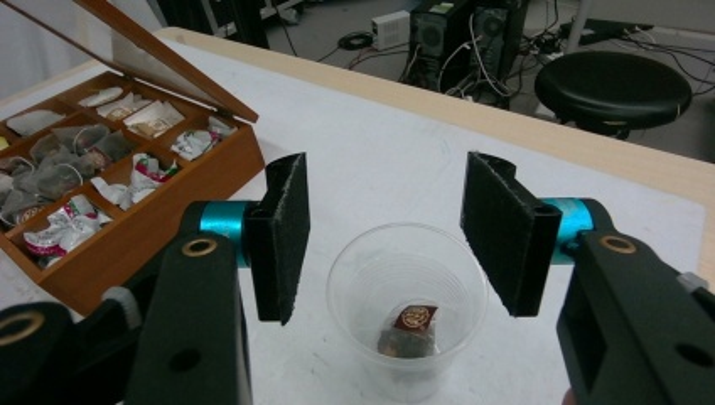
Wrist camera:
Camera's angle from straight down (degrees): 44
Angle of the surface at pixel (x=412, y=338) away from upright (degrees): 47
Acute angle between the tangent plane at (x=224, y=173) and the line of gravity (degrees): 1
